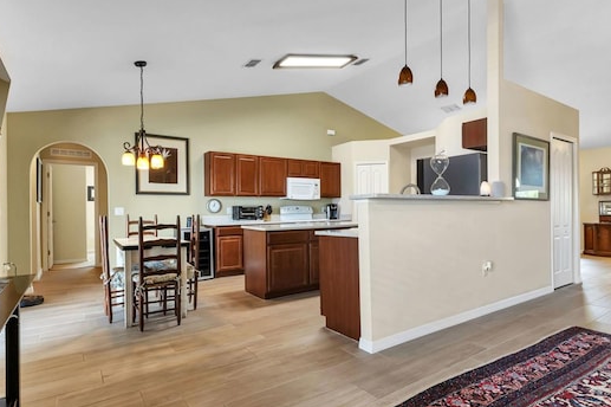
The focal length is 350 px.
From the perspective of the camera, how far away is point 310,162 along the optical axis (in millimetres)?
7129

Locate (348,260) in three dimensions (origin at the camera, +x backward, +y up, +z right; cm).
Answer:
(-293, -49, 36)

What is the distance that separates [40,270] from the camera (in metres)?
6.05

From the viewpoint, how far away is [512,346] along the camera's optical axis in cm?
272

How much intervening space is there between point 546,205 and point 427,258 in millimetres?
2584

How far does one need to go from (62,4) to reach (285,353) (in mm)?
3004

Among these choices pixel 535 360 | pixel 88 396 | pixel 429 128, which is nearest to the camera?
pixel 88 396

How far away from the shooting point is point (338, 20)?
13.2 ft

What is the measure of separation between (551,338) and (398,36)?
402 cm

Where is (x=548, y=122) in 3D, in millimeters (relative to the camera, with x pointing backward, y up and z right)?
(-4645, 1063, 3216)

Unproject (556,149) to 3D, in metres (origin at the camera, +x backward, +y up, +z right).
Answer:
(-4.81, 0.73, 3.44)

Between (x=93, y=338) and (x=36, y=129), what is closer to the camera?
(x=93, y=338)

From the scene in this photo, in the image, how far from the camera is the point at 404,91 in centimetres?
680

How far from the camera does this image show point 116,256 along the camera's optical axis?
18.3 feet

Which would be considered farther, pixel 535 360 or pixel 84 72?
pixel 84 72

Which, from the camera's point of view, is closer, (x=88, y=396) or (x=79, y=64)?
(x=88, y=396)

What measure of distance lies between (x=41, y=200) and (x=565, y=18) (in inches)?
341

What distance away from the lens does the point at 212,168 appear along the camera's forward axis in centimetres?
592

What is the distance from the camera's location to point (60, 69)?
11.9 ft

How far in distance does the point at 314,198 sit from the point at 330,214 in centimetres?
58

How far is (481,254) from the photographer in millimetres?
3518

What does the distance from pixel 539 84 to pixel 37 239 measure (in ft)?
28.6

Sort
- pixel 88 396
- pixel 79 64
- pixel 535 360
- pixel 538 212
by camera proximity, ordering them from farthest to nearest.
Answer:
pixel 538 212, pixel 79 64, pixel 535 360, pixel 88 396
